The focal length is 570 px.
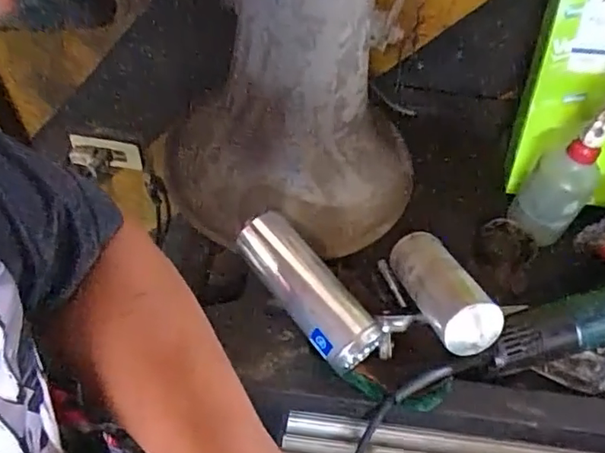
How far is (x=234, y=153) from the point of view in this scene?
2.068 ft

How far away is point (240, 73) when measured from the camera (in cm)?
58.3

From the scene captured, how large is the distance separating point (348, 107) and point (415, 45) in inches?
8.88

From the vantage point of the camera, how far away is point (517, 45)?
742 millimetres

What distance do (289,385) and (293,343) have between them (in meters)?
0.041

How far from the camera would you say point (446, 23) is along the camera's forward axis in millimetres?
745

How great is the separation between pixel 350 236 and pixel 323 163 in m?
0.089

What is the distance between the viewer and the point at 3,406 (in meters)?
0.249

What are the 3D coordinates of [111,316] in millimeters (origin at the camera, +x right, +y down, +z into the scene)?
(-108, 51, 321)

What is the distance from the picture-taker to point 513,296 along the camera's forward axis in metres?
0.660

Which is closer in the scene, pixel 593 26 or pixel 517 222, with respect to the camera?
pixel 593 26

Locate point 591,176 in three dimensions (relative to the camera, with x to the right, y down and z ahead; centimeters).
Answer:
(30.1, -5.2, 59.1)

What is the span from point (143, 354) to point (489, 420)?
1.217ft

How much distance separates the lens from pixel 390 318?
568 mm

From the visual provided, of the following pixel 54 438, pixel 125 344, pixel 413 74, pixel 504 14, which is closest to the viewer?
pixel 54 438

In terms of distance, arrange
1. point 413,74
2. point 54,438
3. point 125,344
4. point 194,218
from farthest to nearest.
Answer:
point 413,74
point 194,218
point 125,344
point 54,438

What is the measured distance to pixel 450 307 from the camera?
1.699 ft

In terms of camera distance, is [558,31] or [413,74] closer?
[558,31]

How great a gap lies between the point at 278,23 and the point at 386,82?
0.328 m

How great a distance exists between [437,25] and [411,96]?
11.1 centimetres

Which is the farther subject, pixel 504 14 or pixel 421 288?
pixel 504 14

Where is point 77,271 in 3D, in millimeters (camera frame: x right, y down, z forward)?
(-131, 26, 330)

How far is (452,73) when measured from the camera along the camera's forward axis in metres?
0.784
